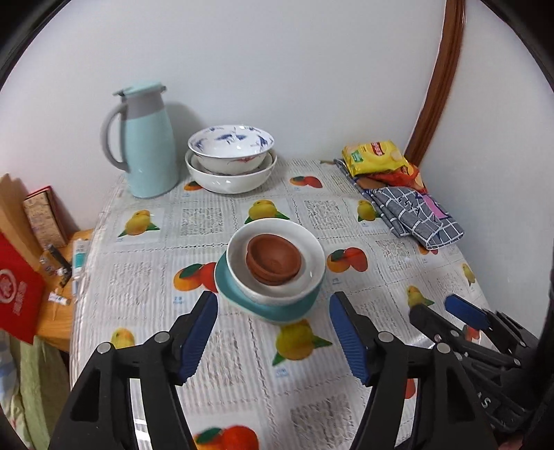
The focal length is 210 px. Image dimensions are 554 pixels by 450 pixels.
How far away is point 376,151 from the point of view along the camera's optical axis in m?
0.506

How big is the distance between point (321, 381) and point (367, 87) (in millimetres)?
696

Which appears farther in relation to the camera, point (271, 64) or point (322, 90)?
point (322, 90)

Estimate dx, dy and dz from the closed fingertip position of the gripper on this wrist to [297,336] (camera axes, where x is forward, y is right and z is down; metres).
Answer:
(0.133, 0.033, 0.093)

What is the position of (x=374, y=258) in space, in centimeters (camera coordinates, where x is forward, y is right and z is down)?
(36.9, 19.1, 3.3)

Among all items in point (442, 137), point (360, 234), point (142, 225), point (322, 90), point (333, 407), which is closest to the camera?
point (333, 407)

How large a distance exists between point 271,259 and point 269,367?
0.140m

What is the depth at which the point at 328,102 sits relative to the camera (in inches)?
18.88

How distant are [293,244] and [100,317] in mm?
310

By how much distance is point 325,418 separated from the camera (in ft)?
0.622

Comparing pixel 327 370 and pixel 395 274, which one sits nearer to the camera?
pixel 327 370

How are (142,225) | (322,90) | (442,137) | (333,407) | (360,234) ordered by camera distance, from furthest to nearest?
(442,137), (322,90), (360,234), (142,225), (333,407)

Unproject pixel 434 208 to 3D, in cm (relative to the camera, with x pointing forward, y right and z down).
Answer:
(47.1, 45.6, -9.3)

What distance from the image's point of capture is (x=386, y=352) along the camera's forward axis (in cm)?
6.5

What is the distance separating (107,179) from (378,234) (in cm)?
71.1

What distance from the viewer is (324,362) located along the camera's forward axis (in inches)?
9.50

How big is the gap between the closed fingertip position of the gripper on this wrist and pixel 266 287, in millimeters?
123

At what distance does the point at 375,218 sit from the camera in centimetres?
45.5

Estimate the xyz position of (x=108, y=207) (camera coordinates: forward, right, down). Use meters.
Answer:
(0.365, -0.365, -0.075)

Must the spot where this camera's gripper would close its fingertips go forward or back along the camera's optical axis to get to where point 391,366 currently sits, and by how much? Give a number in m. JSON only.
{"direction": "back", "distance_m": 0.073}

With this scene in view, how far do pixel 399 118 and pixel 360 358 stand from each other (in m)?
0.778

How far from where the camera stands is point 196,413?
0.176 meters

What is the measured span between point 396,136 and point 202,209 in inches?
27.39

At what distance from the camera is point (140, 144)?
1.012 feet

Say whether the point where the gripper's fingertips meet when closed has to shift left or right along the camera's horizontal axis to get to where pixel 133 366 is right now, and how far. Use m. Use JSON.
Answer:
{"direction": "left", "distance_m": 0.054}

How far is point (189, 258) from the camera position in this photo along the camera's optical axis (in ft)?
1.044
